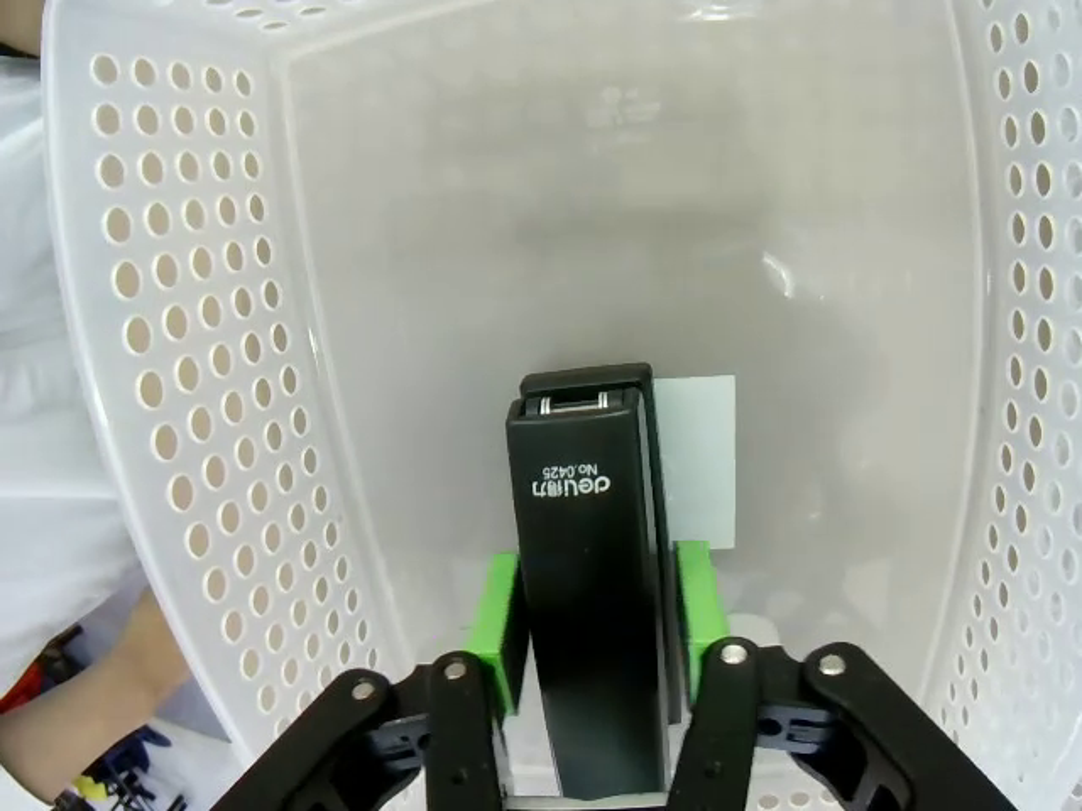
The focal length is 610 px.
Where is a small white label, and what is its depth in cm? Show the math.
Location: (562, 480)
Endpoints: (531, 483), (608, 478)
Span in the image = sqrt((608 - 531)^2 + (483 - 478)^2) = 77 px
True span ≈ 1.6 cm
Depth = focal length * true span / span in the image = 610 * 1.6 / 77 = 12.7 cm
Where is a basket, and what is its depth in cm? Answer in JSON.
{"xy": [340, 215], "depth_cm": 15.4}
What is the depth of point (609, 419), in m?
0.122
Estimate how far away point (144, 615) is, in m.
0.314
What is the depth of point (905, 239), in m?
0.130
